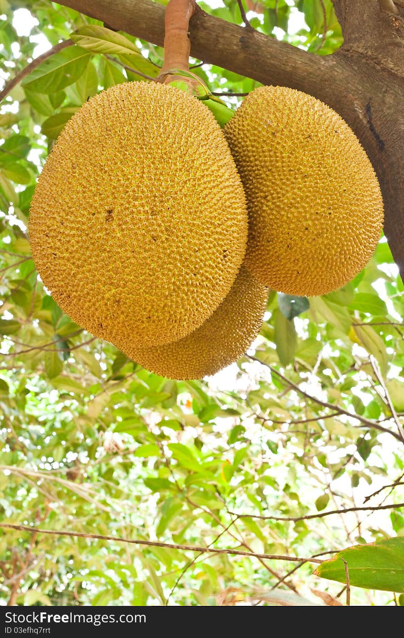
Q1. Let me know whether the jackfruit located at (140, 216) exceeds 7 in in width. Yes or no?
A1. Yes

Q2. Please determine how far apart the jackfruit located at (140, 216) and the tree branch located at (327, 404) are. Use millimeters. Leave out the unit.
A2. 806

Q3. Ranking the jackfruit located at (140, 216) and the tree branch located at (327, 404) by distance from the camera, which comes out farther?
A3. tree branch

